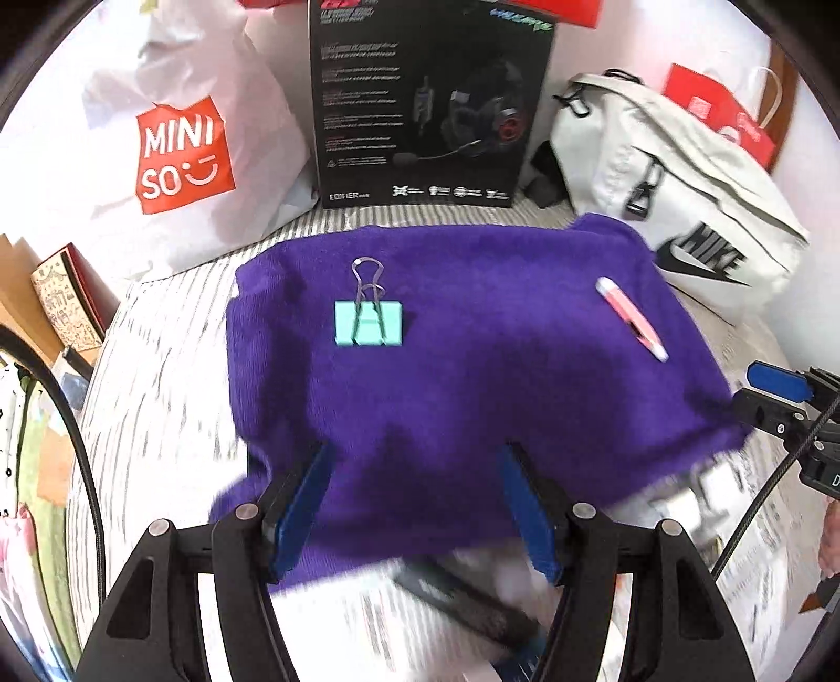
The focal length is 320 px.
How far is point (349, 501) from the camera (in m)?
0.155
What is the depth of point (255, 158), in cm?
18.9
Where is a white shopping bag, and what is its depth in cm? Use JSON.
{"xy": [199, 150], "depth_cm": 14.5}
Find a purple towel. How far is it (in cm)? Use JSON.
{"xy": [514, 349], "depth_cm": 21.2}
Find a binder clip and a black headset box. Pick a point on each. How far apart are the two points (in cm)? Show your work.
Binder clip: at (363, 323), depth ≈ 20.0 cm
Black headset box: at (427, 91), depth ≈ 20.4 cm
Offset across the image ≈ 21.5 cm
Depth offset = 20.4 - 20.0 = 0.4 cm
Straight-line distance = √(offset across the image² + depth offset²) = √(21.5² + 0.4²) = 21.5 cm
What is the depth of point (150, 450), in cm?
15.9
